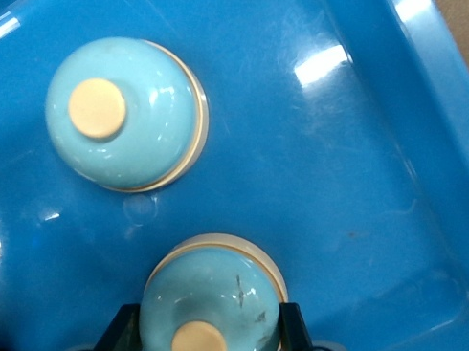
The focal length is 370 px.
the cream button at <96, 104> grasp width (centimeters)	2.0
